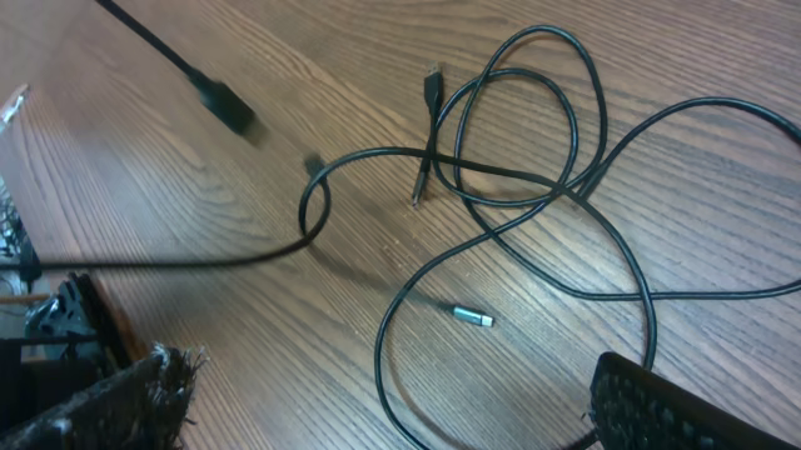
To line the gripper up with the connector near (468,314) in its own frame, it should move 5.1cm to the right and 11.2cm down.
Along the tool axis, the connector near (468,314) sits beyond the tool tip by 17.0cm.
